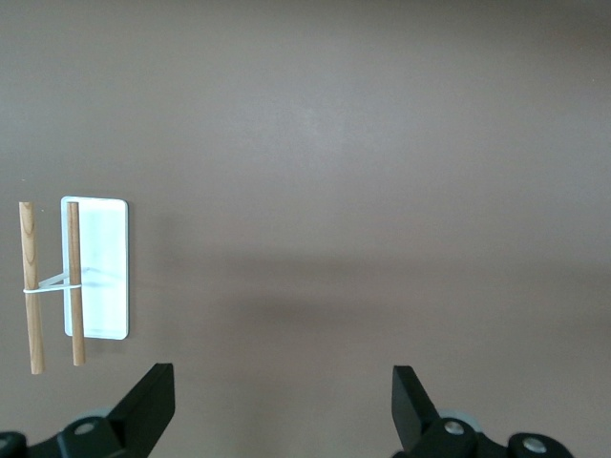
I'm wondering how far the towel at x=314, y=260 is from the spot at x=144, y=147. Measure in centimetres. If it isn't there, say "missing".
missing
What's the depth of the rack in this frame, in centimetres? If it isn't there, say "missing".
60.9
